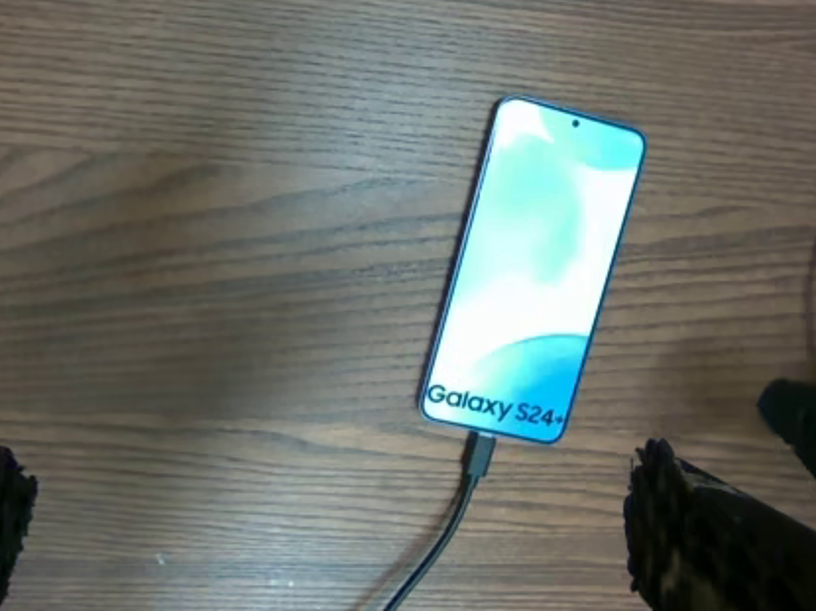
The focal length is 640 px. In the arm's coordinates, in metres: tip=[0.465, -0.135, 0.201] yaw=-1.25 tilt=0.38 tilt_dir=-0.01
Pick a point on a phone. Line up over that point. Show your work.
Phone: at (563, 158)
Where the gripper would land: (278, 287)
Gap right in the image: about 0.133 m
Gap up in the image: about 0.061 m
Image right, in the arm's axes = (cos(yaw), sin(yaw)) = (cos(-1.25), sin(-1.25)) = (0.315, -0.949)
Image up, in the arm's axes = (-sin(yaw), cos(yaw)) = (0.949, 0.315)
Move = gap right * image right + gap up * image up = 0.133 * (0.315, -0.949) + 0.061 * (0.949, 0.315) = (0.100, -0.107) m
New position = tip + move = (0.465, -0.135) + (0.100, -0.107) = (0.565, -0.242) m
Length of the move = sqrt(0.100^2 + (-0.107)^2) = 0.146 m
Lined up to begin with (within 0.02 m)? 0.146 >= 0.02, so no
